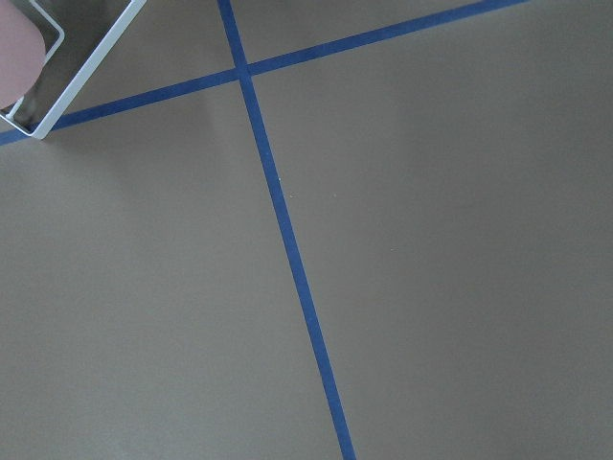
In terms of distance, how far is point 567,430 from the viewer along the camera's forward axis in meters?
0.369

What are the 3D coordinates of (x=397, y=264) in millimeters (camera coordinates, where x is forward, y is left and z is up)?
(366, -75, -27)

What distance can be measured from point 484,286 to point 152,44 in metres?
0.334

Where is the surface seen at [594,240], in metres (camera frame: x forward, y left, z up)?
(0.367, -0.237, -0.006)

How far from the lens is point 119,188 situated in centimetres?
36.1

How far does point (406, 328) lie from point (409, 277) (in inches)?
1.65

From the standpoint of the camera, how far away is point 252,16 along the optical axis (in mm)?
361

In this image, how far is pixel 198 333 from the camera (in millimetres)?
364

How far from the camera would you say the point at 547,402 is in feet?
1.210

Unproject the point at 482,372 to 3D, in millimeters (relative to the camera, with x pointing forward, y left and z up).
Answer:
(368, -145, -115)

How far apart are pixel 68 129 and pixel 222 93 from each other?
12.8cm

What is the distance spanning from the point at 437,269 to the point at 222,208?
0.183m

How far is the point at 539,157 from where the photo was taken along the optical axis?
36.5 cm

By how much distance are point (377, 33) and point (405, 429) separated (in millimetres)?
326

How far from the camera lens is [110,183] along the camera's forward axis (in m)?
0.361

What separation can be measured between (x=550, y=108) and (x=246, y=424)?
359mm

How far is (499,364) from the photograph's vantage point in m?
0.368

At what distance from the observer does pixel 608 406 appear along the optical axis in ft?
1.212
